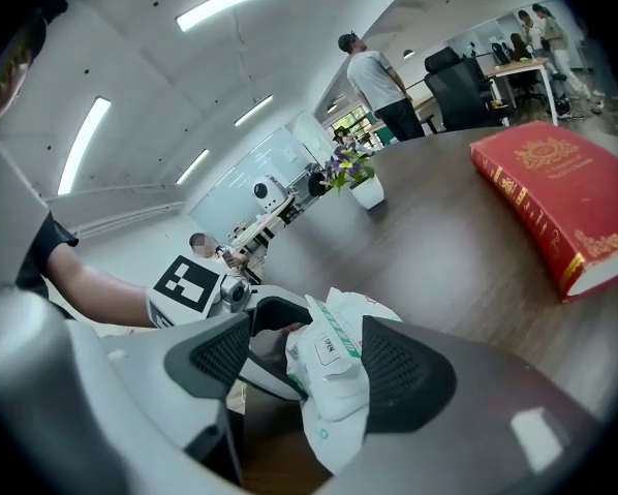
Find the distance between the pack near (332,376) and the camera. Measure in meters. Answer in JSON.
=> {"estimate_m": 0.113}
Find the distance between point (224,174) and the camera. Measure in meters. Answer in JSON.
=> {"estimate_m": 4.504}
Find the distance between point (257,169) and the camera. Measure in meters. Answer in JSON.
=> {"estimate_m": 4.710}
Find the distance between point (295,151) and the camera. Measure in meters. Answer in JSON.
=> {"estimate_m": 4.666}
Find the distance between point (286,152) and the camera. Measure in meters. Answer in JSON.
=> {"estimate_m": 4.649}
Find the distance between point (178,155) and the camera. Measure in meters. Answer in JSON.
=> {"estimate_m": 3.227}
